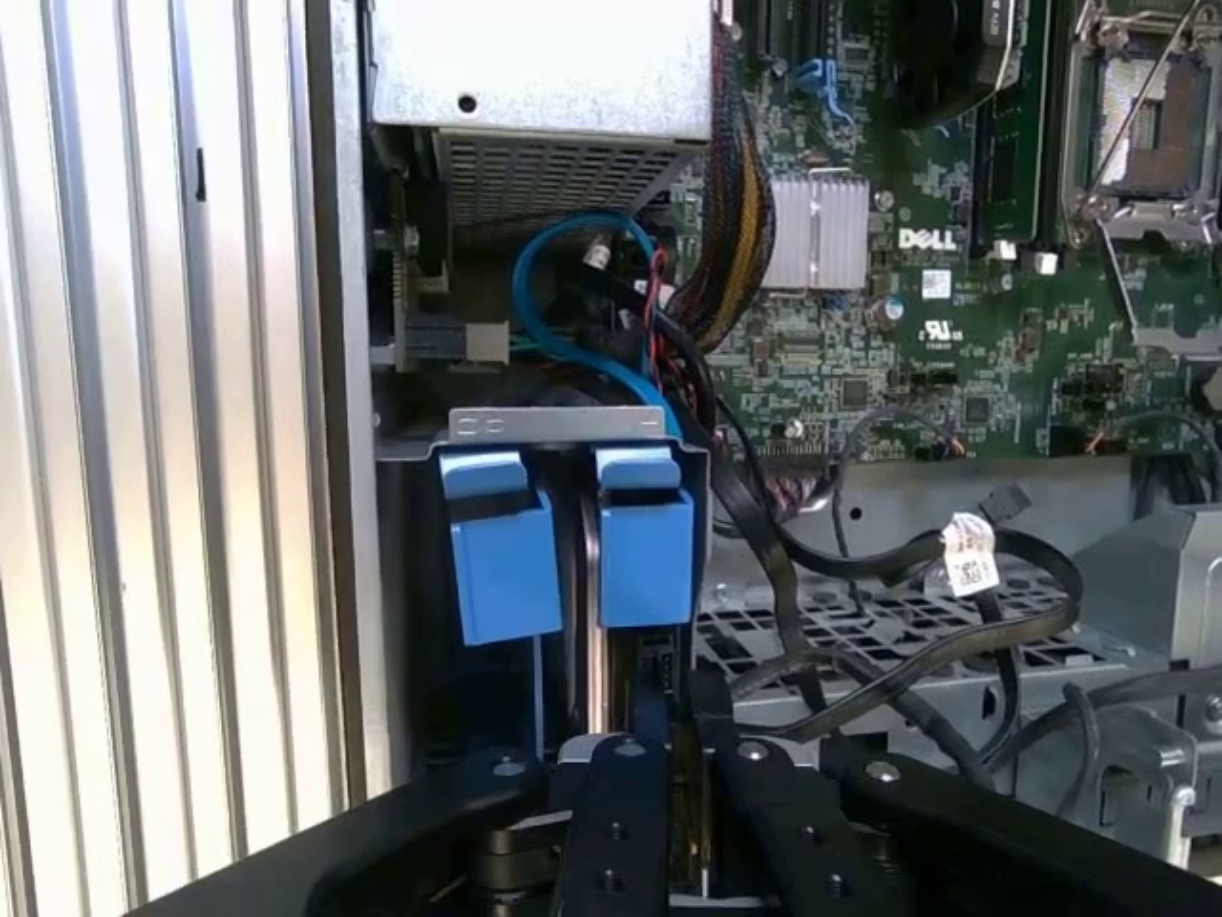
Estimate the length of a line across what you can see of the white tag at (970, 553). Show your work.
Actual size ≈ 1.2 cm
Endpoints: (946, 557), (994, 551)
Apparent size = √((994 - 946)² + (557 - 551)²) = 48 px
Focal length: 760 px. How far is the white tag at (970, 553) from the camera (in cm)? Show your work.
Depth = focal length · actual size / apparent size = 760 · 1.2 / 48 = 19.0 cm
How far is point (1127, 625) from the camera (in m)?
0.277
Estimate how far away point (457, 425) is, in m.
0.150
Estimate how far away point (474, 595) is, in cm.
15.4
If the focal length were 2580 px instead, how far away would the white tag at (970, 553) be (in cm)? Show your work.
Depth = focal length · actual size / apparent size = 2580 · 1.2 / 48 = 64.5 cm
